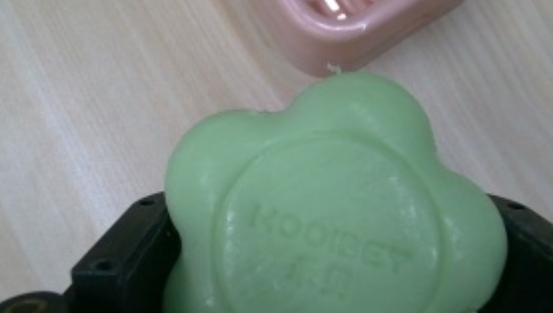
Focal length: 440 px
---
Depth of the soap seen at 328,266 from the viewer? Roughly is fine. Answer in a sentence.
The camera is 3 inches from the soap seen at 328,266.

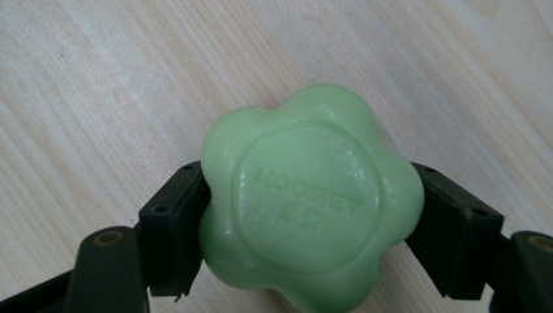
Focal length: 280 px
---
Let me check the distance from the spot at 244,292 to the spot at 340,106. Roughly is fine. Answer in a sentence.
I'd say 3 inches.

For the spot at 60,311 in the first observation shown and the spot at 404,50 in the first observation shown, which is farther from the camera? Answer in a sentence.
It would be the spot at 404,50 in the first observation shown.

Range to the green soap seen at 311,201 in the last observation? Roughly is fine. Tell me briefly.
Roughly 3 inches.

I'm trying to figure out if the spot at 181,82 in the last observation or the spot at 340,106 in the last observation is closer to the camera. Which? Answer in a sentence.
The nearer one is the spot at 340,106 in the last observation.

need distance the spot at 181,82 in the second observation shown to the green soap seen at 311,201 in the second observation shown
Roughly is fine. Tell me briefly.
3 inches or so.

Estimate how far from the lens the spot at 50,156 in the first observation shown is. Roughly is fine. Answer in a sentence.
The depth is 7 inches.

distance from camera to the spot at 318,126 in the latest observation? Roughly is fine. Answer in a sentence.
Its depth is about 3 inches.

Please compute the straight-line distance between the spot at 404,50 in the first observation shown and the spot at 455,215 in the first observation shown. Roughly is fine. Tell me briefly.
Approximately 5 inches.

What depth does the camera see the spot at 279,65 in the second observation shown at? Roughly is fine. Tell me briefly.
Estimated at 4 inches.

